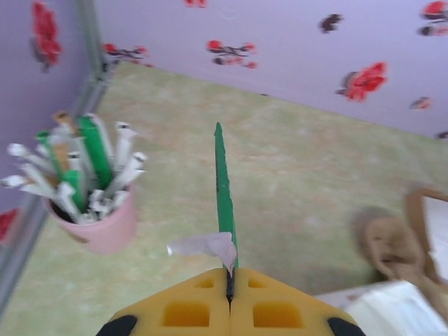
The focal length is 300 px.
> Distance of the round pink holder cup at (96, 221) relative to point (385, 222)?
52 cm
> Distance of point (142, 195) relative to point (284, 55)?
41 cm
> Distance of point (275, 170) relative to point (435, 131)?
47 cm
